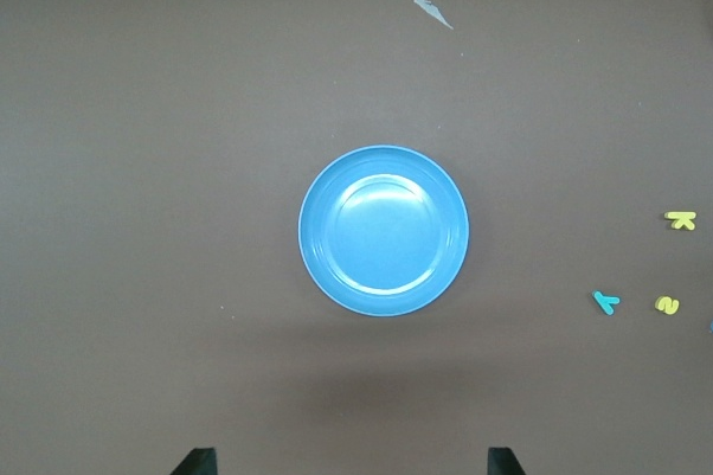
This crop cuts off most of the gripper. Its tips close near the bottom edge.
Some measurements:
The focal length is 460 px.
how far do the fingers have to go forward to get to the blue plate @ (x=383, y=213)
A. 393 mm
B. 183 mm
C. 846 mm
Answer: A.
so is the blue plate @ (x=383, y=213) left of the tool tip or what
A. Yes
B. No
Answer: B.
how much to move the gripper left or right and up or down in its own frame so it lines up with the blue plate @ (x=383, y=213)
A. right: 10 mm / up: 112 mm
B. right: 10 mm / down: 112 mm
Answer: A.
